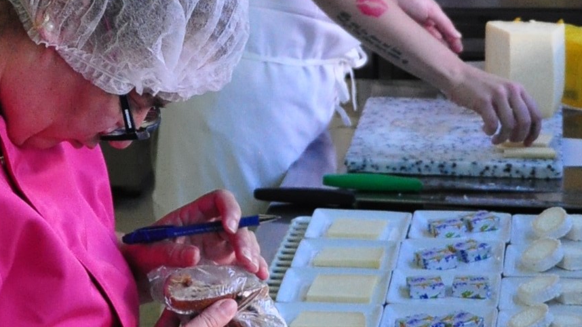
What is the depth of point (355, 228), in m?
2.21
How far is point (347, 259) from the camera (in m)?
2.10
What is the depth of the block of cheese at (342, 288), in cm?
198.6
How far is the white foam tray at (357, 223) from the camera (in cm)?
223.8
